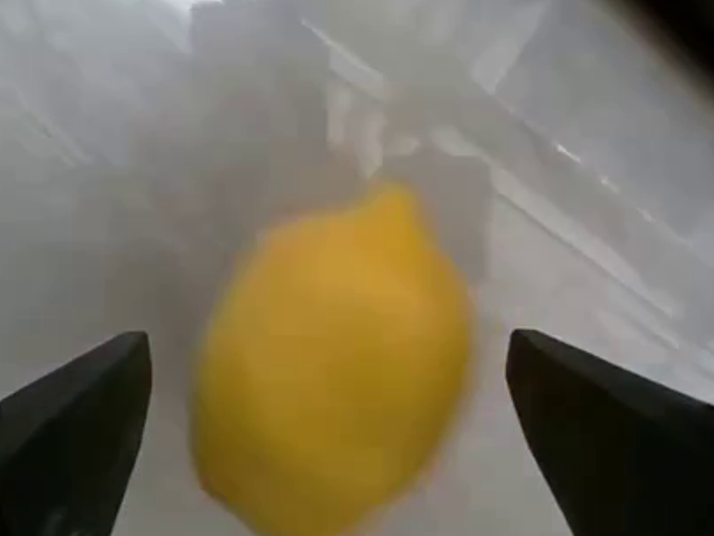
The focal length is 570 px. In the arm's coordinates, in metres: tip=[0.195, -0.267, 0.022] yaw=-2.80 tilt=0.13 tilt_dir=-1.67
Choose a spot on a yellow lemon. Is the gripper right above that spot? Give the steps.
Yellow lemon: at (334, 364)
Going straight down, the gripper lands at: (326, 353)
Offset right in the image ~ 0.001 m
Offset up in the image ~ -0.003 m
Image right, in the arm's axes = (cos(yaw), sin(yaw)) = (cos(-2.80), sin(-2.80)) = (-0.942, -0.335)
Image up, in the arm's axes = (-sin(yaw), cos(yaw)) = (0.335, -0.942)
Move = offset right * image right + offset up * image up = 0.001 * (-0.942, -0.335) + (-0.003) * (0.335, -0.942) = (-0.002, 0.002) m
Target = tip + move = (0.195, -0.267) + (-0.002, 0.002) = (0.193, -0.265) m
Distance to move = sqrt((-0.002)**2 + 0.002**2) = 0.003 m
Lined up (within 0.02 m)? 0.003 < 0.02, so yes
